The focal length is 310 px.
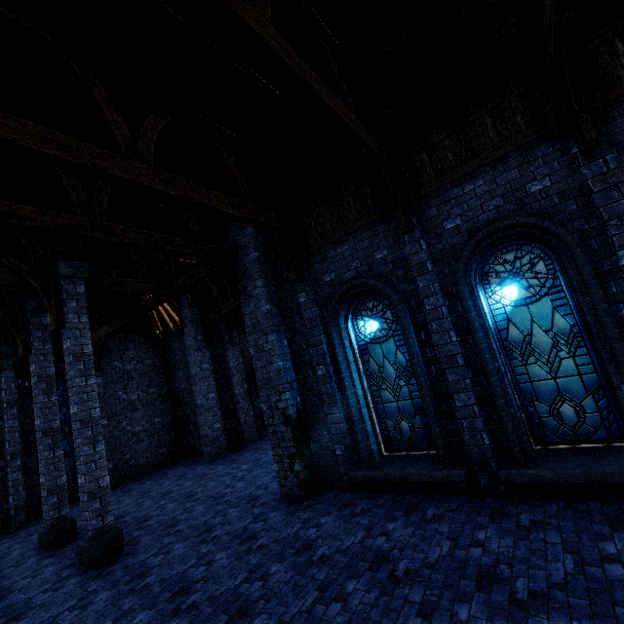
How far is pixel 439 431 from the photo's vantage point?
20.0 ft

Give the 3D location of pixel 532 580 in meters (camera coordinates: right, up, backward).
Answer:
(2.64, -3.22, -3.74)

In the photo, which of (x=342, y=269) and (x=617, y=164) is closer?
(x=617, y=164)

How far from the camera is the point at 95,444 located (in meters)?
7.55

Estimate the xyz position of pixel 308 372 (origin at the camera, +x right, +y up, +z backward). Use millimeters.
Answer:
(-89, -1598, -8180)

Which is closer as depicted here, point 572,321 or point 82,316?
point 572,321

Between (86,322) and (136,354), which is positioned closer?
(86,322)

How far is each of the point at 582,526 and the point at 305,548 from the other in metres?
4.29

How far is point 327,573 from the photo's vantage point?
4762 millimetres

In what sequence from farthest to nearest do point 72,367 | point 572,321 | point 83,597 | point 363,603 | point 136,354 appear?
1. point 136,354
2. point 72,367
3. point 83,597
4. point 572,321
5. point 363,603

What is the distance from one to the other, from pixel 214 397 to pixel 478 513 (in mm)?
12941

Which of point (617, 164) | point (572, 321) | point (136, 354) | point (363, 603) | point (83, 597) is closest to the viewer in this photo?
point (363, 603)

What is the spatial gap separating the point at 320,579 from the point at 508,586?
8.27ft

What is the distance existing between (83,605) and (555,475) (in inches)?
327

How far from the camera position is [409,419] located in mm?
7031

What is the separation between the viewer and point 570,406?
5.41 m

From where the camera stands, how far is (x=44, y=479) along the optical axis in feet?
29.3

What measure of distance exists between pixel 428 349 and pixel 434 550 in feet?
11.0

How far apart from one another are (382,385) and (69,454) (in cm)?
1435

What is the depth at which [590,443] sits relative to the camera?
207 inches

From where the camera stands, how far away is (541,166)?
5.33 metres

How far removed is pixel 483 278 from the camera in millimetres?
6184

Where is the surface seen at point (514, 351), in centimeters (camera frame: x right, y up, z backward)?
(381, -74, -588)
